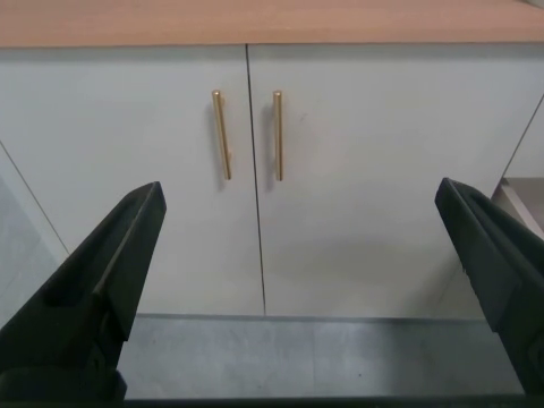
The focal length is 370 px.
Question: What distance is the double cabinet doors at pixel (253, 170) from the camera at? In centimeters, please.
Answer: 60.5 cm

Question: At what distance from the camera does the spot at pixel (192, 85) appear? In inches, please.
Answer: 19.9 in

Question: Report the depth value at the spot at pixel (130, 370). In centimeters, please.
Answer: 93.4 cm

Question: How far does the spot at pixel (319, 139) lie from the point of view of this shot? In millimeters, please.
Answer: 560 mm

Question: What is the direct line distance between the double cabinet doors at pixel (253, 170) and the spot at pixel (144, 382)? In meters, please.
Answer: 0.656 m

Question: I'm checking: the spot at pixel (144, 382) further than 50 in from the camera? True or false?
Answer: false

